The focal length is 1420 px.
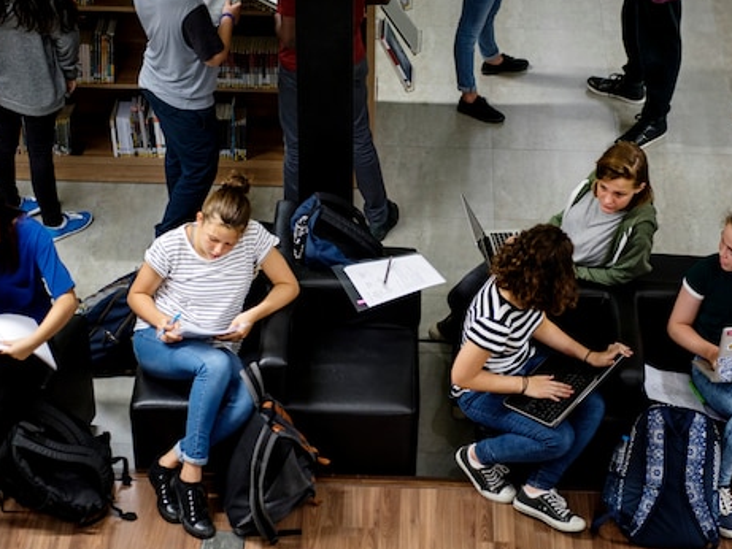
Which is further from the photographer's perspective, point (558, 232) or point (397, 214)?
point (397, 214)

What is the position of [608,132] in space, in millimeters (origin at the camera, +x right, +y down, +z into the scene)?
(1265, -740, 7394)

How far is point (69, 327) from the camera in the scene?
5176 mm

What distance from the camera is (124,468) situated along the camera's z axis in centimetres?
509

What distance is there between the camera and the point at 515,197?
689 centimetres

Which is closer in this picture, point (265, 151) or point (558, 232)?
point (558, 232)

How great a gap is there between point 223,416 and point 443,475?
924 mm

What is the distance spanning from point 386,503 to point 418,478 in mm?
180

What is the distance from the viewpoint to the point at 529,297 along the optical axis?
462 centimetres

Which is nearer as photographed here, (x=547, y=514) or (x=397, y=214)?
(x=547, y=514)

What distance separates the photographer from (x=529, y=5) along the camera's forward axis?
845 cm

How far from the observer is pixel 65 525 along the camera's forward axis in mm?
4976

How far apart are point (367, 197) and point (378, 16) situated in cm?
87

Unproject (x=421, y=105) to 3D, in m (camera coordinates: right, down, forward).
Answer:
(0.30, -0.90, 7.55)

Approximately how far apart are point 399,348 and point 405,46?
155 centimetres

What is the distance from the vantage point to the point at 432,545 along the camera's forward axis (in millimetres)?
4930

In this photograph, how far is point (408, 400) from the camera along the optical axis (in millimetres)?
4981

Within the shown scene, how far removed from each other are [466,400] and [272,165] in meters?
2.25

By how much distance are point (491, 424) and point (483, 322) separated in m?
0.46

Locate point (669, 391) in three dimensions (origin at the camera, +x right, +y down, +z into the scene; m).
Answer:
(1.08, 0.42, 5.05)

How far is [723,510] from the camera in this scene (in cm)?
498
